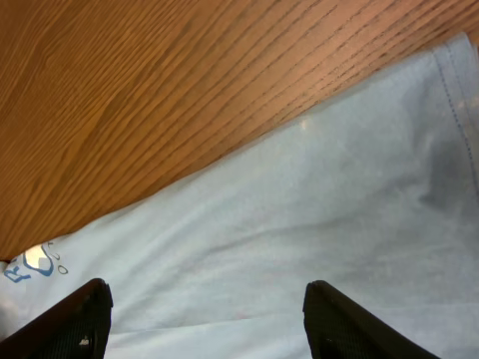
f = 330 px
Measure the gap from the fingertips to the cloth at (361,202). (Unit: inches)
6.5 inches
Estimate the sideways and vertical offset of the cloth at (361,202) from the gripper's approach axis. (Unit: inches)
4.2 inches right, 1.4 inches down
